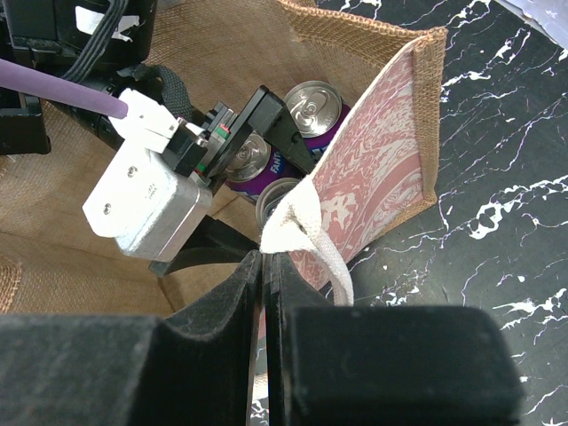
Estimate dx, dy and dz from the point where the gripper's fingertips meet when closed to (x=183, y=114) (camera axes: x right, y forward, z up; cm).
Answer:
(-5.5, 6.6, 8.0)

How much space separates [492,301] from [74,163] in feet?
1.29

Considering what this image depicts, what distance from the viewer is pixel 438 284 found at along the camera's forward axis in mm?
351

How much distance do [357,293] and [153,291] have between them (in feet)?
0.75

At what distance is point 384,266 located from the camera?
36.9 cm

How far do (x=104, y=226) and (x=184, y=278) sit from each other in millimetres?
285

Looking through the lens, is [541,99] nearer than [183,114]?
No

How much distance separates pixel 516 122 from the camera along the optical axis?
360 mm

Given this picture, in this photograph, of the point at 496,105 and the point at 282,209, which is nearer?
the point at 282,209

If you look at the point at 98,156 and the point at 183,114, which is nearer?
the point at 183,114

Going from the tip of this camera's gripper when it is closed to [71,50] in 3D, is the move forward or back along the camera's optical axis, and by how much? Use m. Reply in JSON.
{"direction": "forward", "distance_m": 0.033}

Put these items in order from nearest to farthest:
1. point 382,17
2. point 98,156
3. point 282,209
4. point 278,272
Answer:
point 278,272 → point 282,209 → point 98,156 → point 382,17

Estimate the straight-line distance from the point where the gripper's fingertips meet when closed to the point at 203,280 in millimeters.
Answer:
290

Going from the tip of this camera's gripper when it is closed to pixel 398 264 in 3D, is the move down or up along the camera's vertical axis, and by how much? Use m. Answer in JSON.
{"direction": "down", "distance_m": 0.033}

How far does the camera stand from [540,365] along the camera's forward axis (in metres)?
0.03

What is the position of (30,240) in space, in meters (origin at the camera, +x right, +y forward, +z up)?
(-0.204, 0.277, -0.020)

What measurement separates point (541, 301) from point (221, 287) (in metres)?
0.35

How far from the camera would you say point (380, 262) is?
1.217 ft

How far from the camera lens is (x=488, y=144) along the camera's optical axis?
0.36 m

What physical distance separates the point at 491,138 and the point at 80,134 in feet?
1.28

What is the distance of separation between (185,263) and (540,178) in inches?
13.63

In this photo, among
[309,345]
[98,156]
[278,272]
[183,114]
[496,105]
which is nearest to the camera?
[309,345]

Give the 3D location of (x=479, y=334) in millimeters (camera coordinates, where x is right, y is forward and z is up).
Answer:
(19, 33, -11)

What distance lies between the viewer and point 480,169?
0.36m

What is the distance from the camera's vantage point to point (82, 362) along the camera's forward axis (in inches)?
1.18

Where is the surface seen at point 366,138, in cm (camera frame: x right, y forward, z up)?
(3.8, 16.0, 3.5)

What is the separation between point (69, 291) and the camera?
28.1 centimetres
